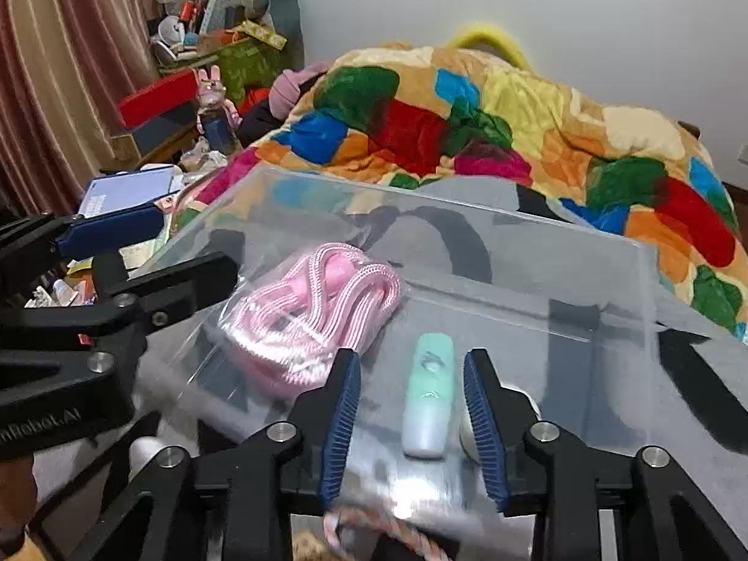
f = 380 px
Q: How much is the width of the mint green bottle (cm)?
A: 2.6
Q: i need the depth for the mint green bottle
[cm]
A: 18.3
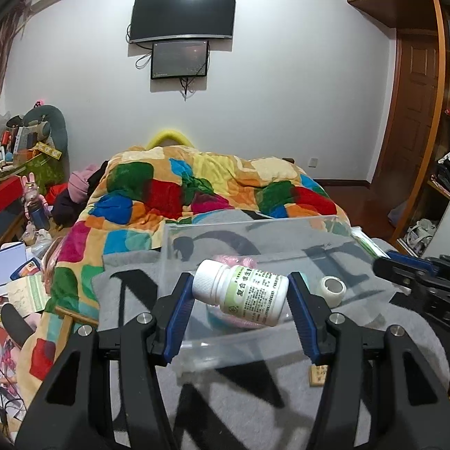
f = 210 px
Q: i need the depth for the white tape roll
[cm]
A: 25.6
